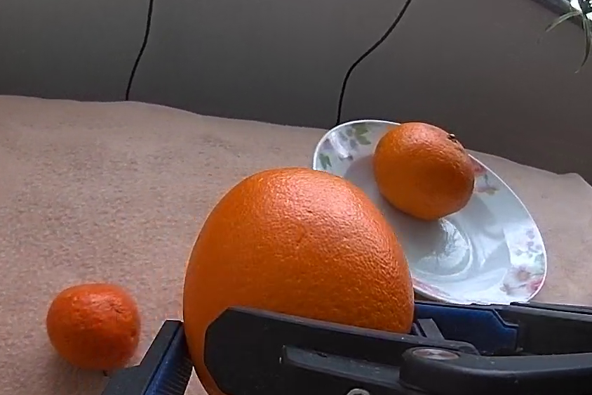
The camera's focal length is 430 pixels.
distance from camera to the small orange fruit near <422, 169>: 266 millimeters
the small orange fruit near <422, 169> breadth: 72 millimeters
